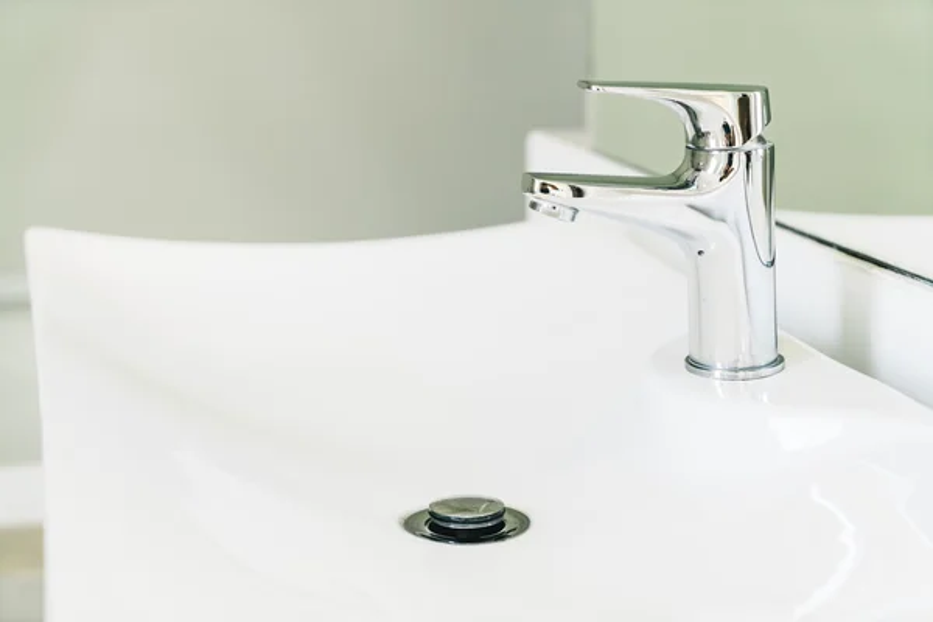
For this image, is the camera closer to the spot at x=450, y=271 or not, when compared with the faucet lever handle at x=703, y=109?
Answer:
No.
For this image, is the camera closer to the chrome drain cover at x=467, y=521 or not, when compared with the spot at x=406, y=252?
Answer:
Yes.
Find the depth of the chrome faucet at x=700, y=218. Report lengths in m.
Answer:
About 1.078 metres.
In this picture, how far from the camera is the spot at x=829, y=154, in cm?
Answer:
About 118.0 centimetres.
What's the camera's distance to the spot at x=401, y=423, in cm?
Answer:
About 118.5 centimetres.
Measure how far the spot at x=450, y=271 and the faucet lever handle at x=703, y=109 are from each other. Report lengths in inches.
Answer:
About 13.2 inches.
